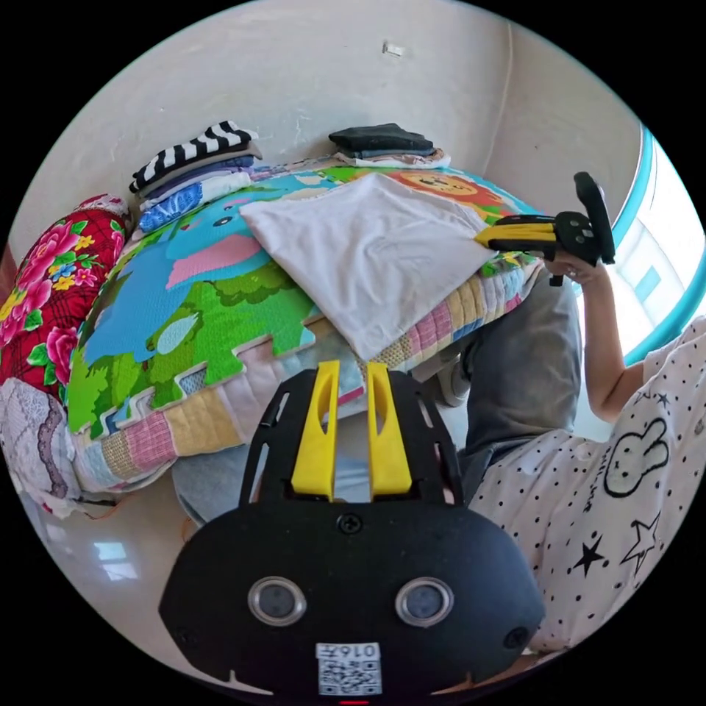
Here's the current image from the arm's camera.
What depth does the camera see the point at (353, 198) at, in inches?
13.9 inches
checking depth order, the point at (340, 283) or the point at (298, 206) nearer the camera?
The point at (340, 283)
Quick one: the point at (537, 429) nearer the lens than the point at (335, 318)?
No
Let me know the depth of the point at (224, 432). (Unit: inches)
8.4 inches
what is distance of the point at (357, 391) to the camera
(Unit: inches)
9.9 inches
